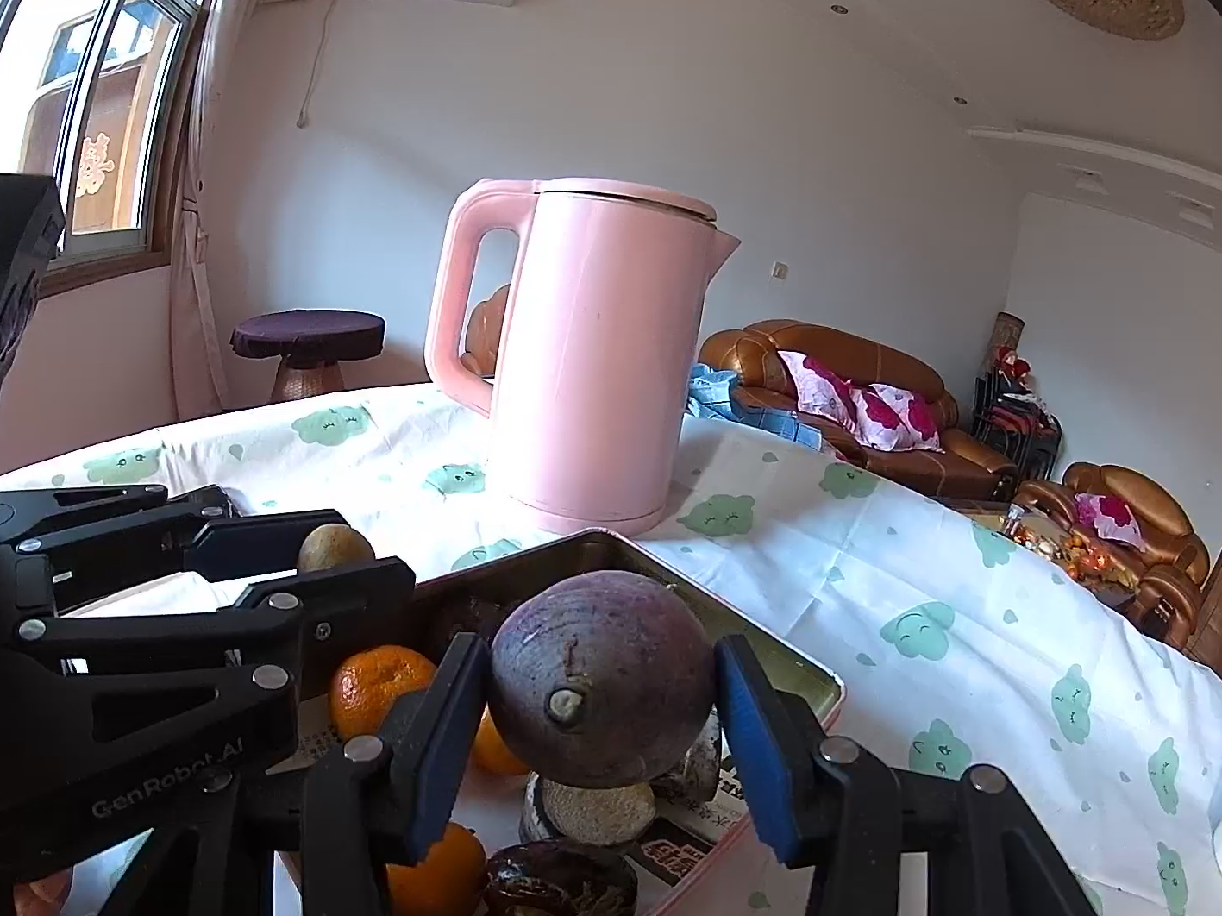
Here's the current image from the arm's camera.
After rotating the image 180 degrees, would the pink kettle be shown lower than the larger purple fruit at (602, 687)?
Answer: yes
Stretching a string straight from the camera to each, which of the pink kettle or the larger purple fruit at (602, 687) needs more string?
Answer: the pink kettle
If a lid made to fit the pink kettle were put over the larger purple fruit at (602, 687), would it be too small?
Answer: no
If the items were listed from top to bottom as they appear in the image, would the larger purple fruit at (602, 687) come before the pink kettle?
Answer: no
